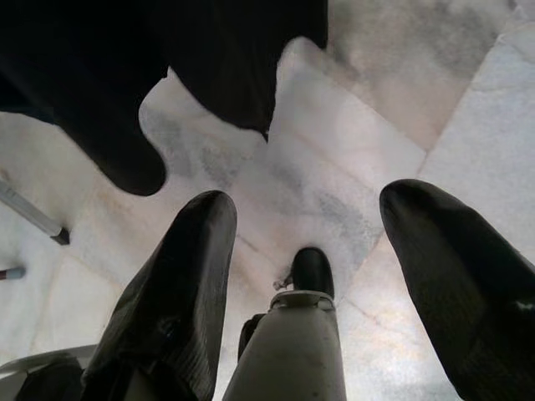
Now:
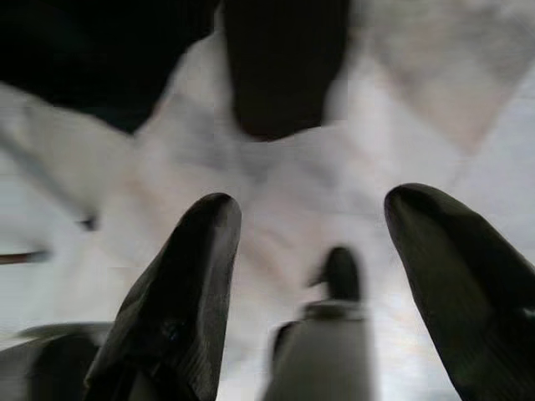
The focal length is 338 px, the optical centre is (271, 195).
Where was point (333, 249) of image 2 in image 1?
[301, 249]
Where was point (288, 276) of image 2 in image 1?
[259, 280]
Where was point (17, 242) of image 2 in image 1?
out of view
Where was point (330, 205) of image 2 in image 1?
[296, 207]
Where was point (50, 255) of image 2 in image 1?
[25, 271]
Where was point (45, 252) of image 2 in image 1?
[20, 268]
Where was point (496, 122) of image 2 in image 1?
[453, 116]
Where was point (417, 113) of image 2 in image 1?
[376, 110]
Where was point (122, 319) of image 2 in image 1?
on the gripper
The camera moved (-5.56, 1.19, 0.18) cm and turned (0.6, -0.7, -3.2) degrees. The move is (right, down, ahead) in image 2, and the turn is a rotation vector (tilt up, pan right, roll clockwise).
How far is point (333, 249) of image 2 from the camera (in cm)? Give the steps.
Same point in image 1: (301, 249)
Lens distortion: small
With the camera's turn undone = (301, 249) rotated by (-0.6, 0.7, 3.2) degrees = (302, 254)
Shift in x = 302 − 333 = -31 px
Pixels from centre = 302 − 271 = 31 px
Depth = (focal length × move right − pixels from centre × move ahead) ÷ shift = (338 × (-5.56) − 31 × 0.18) ÷ (-31) = (-1879.28 − 5.58) ÷ (-31) = -1884.86 ÷ (-31) = 60.8 cm
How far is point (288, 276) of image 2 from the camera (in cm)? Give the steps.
Same point in image 1: (259, 280)
Lens distortion: small
With the camera's turn undone = (259, 280) rotated by (-0.6, 0.7, 3.2) degrees = (258, 283)
Shift in x = 258 − 288 = -30 px
Pixels from centre = 258 − 271 = -13 px
Depth = (focal length × move right − pixels from centre × move ahead) ÷ shift = (338 × (-5.56) − (-13) × 0.18) ÷ (-30) = (-1879.28 − (-2.34)) ÷ (-30) = -1876.94 ÷ (-30) = 62.6 cm
